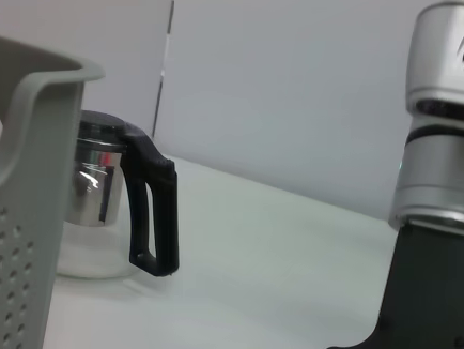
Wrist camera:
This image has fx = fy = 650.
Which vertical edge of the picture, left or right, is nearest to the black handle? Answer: left
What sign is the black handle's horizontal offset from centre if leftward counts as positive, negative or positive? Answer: positive
